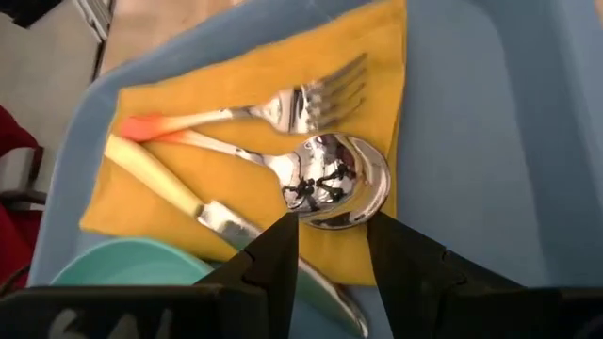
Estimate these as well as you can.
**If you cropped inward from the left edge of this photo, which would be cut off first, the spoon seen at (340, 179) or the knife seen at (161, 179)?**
the knife

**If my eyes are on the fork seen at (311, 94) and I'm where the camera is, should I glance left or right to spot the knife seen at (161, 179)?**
left

